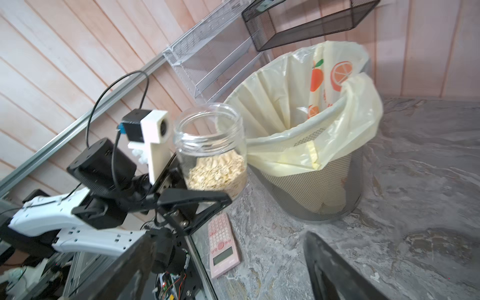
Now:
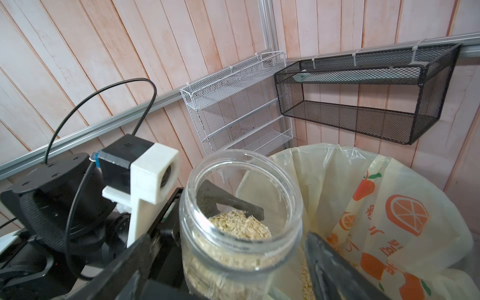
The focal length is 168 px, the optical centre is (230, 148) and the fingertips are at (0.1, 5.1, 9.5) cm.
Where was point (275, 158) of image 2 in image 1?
[246, 84]
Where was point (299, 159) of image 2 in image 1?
[264, 77]
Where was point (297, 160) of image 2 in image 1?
[263, 79]
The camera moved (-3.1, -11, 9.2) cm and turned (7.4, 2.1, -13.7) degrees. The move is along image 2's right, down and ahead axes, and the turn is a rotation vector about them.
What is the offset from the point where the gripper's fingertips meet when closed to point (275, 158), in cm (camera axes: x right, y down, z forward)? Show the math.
In image 1: (246, 84)
Lens distortion: small, but non-square pixels can throw off triangulation
Depth ≈ 33.9 cm
Right of the camera = (x - centre x) × depth / focal length = (275 - 230) × 33.9 / 168 = 9.1 cm
Down from the camera = (y - centre y) × depth / focal length = (158 - 148) × 33.9 / 168 = 2.0 cm
Offset = (right, down, depth) - fingertips = (9.1, 2.0, 33.9) - (0.1, 5.1, 9.5) = (9.0, -3.1, 24.4) cm
Between the fingers? no
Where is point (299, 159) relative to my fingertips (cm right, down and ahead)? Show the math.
In image 1: (264, 77)
Lens distortion: small, but non-square pixels can throw off triangulation
Depth ≈ 32.5 cm
Right of the camera ≈ 13.5 cm
Down from the camera ≈ 2.0 cm
Offset = (right, down, depth) - fingertips = (13.5, 2.0, 32.5) - (0.1, 5.1, 9.5) = (13.4, -3.1, 23.0) cm
Between the fingers? no
